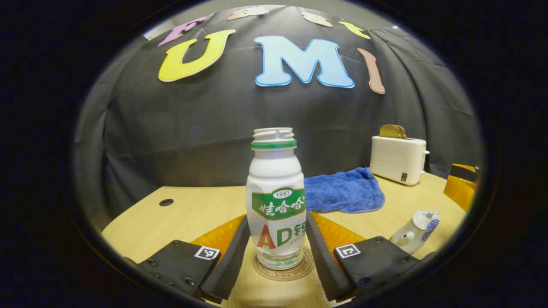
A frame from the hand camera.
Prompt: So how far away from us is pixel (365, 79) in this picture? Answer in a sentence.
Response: The distance between the lens and pixel (365, 79) is 44.3 centimeters.

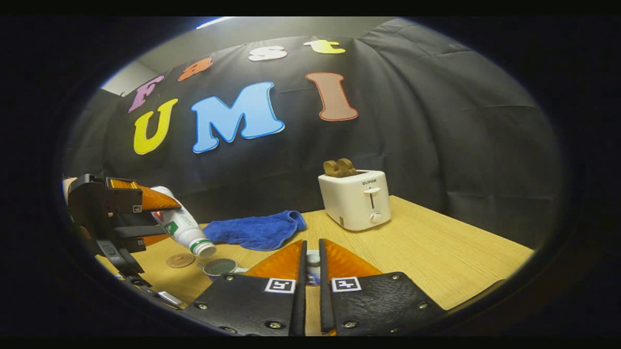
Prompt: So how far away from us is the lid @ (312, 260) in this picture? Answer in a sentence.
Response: The distance between the lens and the lid @ (312, 260) is 10.5 centimeters.

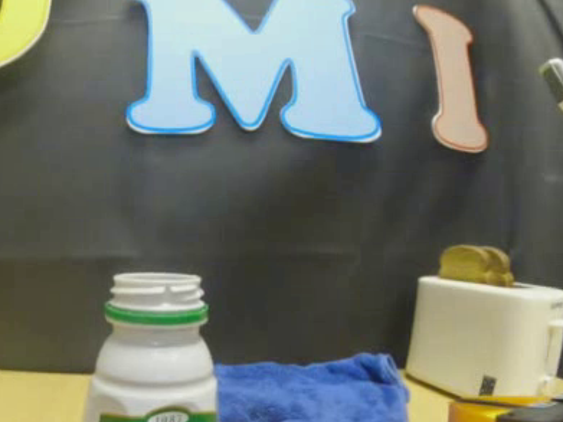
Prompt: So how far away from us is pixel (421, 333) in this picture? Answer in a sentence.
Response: The distance between the lens and pixel (421, 333) is 71.5 centimeters.

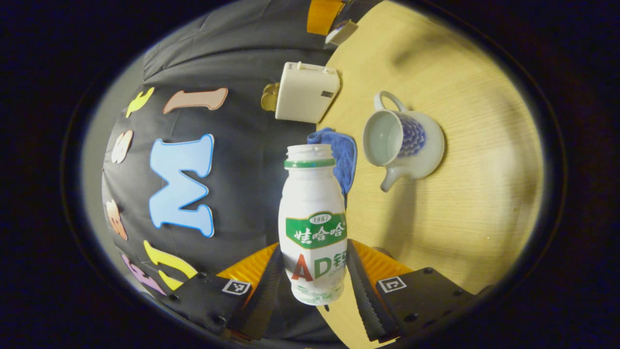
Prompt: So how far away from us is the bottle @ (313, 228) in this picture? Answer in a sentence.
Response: The distance between the lens and the bottle @ (313, 228) is 9.7 centimeters.

